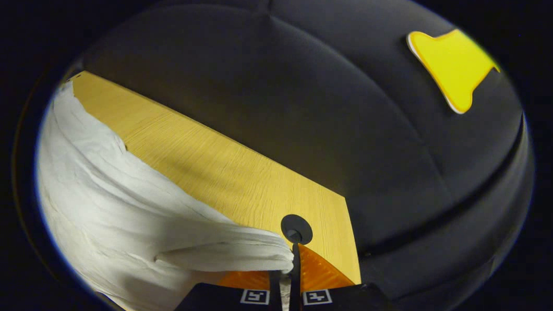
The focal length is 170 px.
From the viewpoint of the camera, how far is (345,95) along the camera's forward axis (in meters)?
0.191

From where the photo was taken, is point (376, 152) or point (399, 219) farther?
point (399, 219)

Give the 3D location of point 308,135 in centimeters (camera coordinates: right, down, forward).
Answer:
(5.0, -3.5, 25.7)

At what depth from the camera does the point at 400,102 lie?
17.3 cm

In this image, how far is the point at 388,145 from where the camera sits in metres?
0.232

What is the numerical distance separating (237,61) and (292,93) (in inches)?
3.54

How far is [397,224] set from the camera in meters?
0.375

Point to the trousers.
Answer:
(106, 208)

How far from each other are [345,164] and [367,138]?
2.92 inches

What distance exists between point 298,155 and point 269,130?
2.93 inches

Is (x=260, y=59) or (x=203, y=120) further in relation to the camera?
(x=203, y=120)

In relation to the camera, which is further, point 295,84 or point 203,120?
point 203,120

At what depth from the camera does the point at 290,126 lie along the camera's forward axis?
25.0 centimetres

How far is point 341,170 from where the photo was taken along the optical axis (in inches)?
11.79

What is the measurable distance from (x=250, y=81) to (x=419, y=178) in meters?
0.391

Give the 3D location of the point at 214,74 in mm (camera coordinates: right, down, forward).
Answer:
(-88, -133, 201)

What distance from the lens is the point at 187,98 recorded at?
0.786 ft

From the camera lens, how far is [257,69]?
0.189 metres
